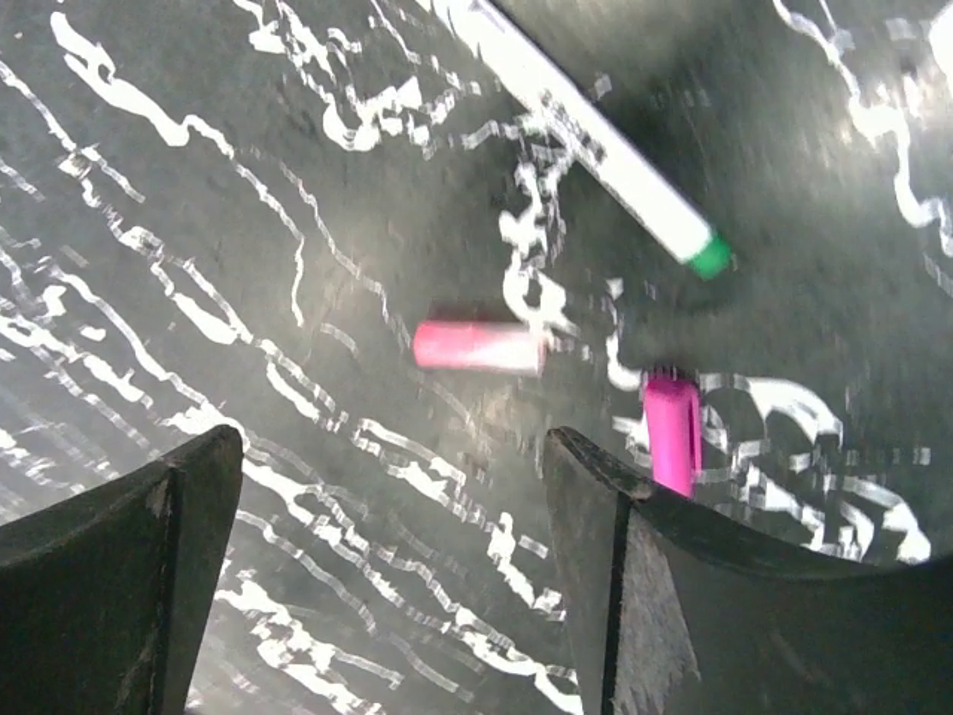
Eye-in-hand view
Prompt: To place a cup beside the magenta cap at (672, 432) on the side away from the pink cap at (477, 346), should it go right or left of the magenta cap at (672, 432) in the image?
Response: right

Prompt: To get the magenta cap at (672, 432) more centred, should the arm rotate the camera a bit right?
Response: yes

